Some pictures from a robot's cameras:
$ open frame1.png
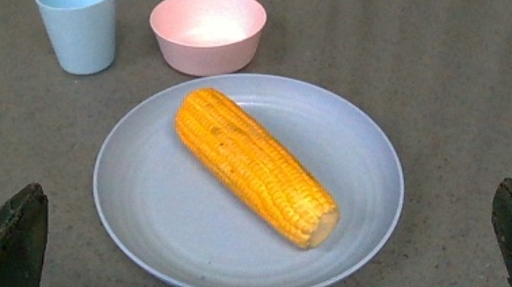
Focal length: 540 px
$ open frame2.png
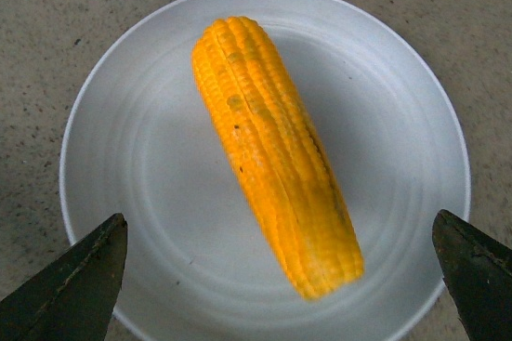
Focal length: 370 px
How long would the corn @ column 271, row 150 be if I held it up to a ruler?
About 148 mm.
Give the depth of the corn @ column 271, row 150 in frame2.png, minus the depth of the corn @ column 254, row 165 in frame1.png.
-190 mm.
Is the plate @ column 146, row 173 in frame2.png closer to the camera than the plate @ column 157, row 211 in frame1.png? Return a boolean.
True
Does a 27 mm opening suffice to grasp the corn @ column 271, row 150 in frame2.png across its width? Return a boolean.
False
